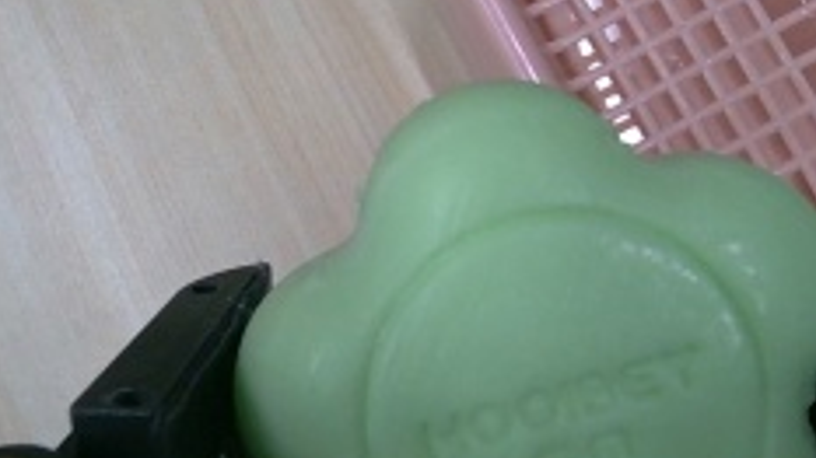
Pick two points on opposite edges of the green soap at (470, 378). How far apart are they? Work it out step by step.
Actual size ≈ 5.1 cm
Edges: (239, 363), (809, 401)
Size in the image = √((809 − 239)² + (401 − 363)²) = 571 px
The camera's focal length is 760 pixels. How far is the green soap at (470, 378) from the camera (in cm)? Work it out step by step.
Distance from the camera = focal length × actual size / size in the image = 760 × 5.1 / 571 = 6.8 cm
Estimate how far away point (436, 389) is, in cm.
6.2
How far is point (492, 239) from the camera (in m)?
0.06
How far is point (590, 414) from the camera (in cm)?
6.2
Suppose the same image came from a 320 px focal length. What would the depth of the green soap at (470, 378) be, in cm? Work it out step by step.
Distance from the camera = focal length × actual size / size in the image = 320 × 5.1 / 571 = 2.9 cm
